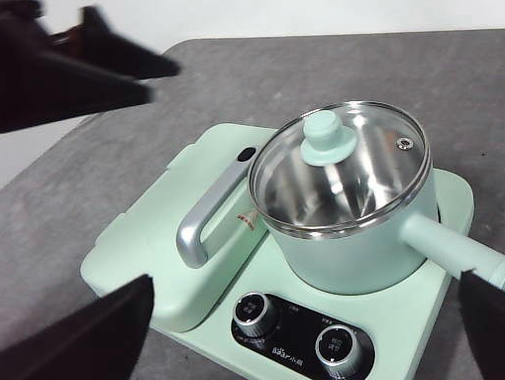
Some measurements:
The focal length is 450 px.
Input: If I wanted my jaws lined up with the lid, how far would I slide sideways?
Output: right by 20 millimetres
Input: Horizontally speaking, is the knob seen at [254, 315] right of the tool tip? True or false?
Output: false
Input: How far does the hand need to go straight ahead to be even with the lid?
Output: 225 millimetres
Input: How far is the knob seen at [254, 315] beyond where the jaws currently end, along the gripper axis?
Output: 206 millimetres
